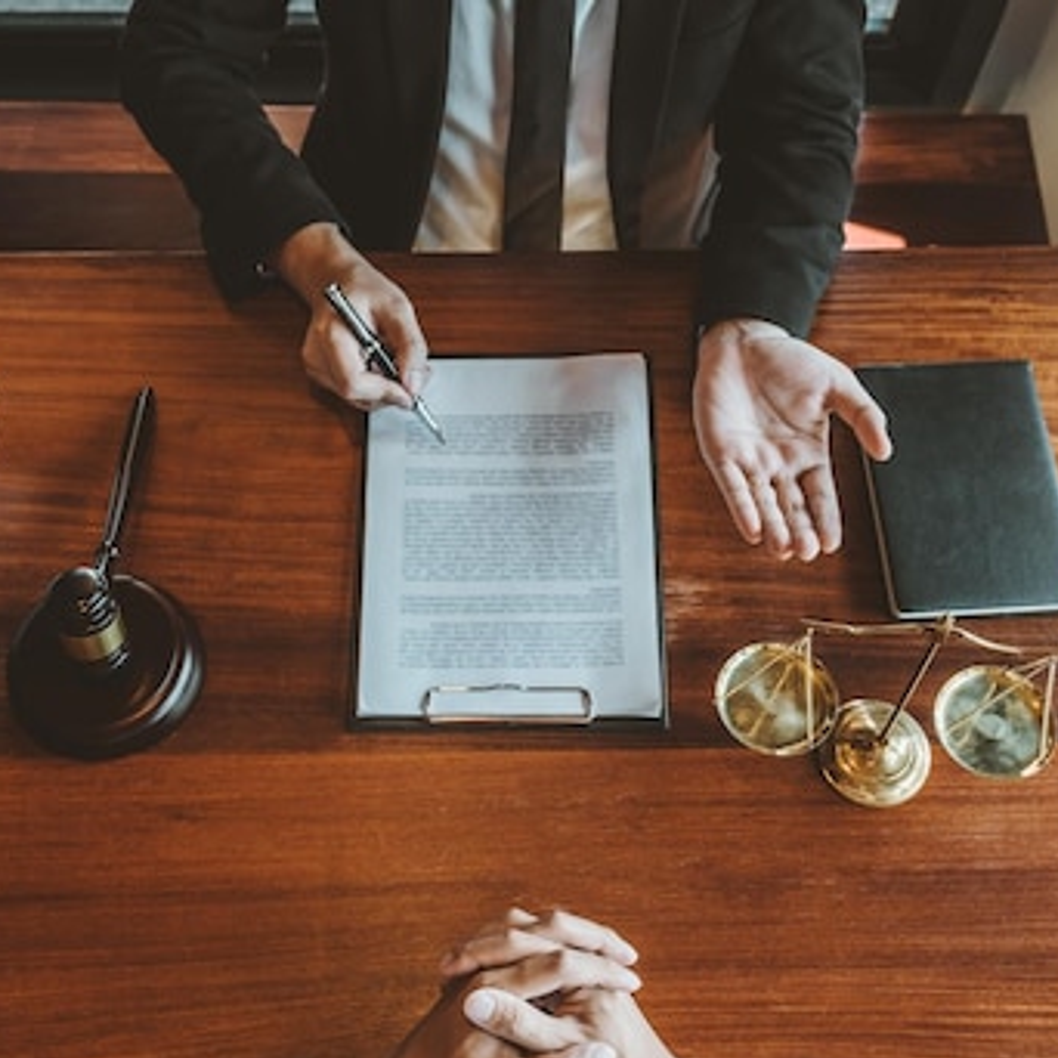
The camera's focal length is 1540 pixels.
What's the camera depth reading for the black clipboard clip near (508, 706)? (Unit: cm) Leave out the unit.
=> 102.0
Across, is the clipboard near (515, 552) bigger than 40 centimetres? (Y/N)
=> N
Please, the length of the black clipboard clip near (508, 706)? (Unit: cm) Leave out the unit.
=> 11.5
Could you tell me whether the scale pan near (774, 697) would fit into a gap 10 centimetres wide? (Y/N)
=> Y
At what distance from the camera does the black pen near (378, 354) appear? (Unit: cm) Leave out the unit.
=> 109.6
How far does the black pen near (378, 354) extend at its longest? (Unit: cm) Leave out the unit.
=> 13.7
